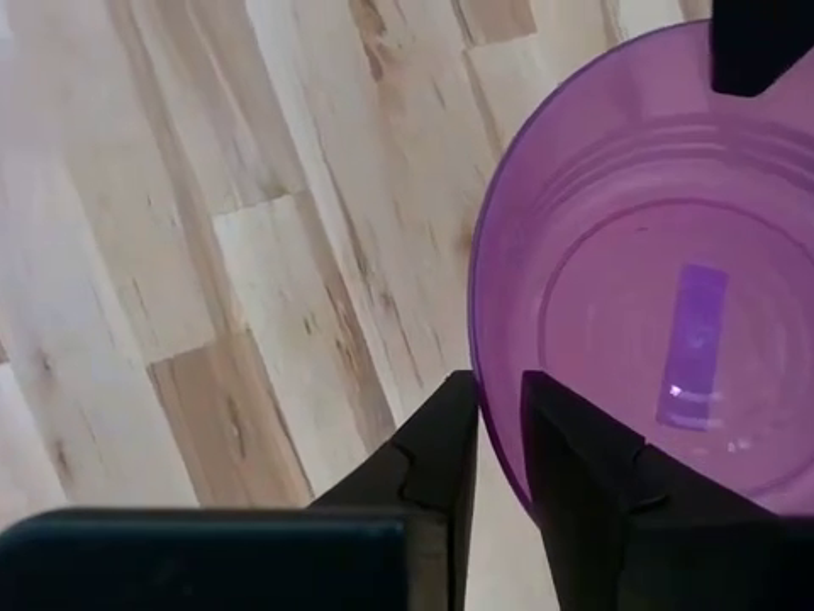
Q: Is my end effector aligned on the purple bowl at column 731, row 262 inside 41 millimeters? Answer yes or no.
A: No
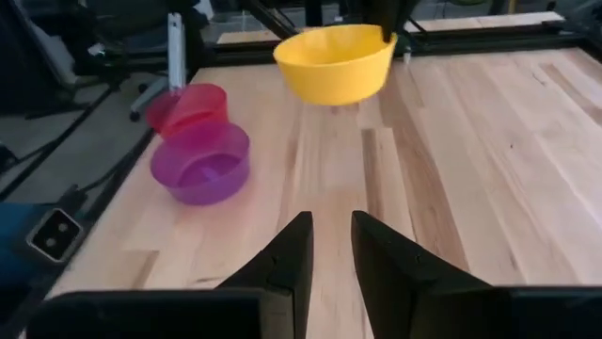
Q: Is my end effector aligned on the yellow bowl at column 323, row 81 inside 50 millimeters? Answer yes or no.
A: Yes
